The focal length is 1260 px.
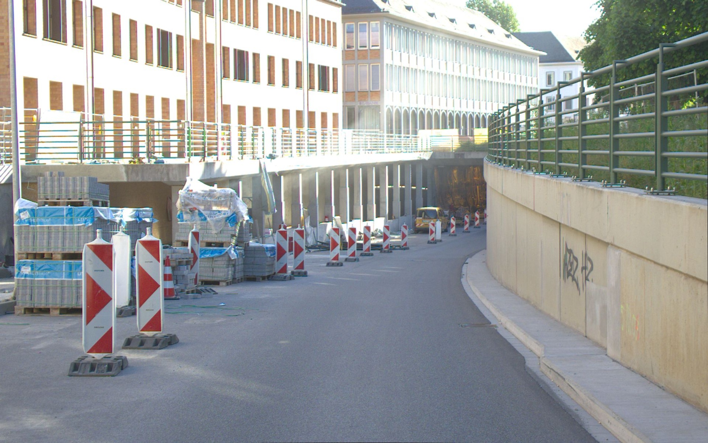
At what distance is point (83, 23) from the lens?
5559 cm

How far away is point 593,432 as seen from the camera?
340 inches

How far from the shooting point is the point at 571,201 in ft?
48.2

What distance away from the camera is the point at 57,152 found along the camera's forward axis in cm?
4410

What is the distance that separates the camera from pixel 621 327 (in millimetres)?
11431

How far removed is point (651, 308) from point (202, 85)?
6732 cm

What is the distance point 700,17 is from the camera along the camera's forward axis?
36345 mm

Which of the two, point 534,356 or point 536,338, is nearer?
point 534,356

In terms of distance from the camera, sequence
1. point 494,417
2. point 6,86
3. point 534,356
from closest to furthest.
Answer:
point 494,417, point 534,356, point 6,86

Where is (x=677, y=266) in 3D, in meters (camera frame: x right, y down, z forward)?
(2.41, 0.36, 9.35)

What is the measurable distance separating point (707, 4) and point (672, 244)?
1128 inches

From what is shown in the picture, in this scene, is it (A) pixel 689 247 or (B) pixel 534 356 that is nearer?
(A) pixel 689 247

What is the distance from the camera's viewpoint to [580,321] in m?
14.9

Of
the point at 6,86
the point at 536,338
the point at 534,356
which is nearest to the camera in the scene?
the point at 534,356

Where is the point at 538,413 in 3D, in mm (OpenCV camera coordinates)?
(1394, 1456, 9451)

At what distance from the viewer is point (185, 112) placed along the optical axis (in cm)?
7301

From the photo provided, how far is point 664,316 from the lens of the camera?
9771 millimetres

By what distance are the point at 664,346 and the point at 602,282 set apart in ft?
11.3

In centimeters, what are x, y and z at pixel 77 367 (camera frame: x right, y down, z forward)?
(-258, 141, 1192)

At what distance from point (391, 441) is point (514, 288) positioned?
53.0 ft

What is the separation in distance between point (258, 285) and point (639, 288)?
16.8 metres

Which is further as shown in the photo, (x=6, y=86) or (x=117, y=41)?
(x=117, y=41)

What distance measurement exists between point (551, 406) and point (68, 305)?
33.1 feet
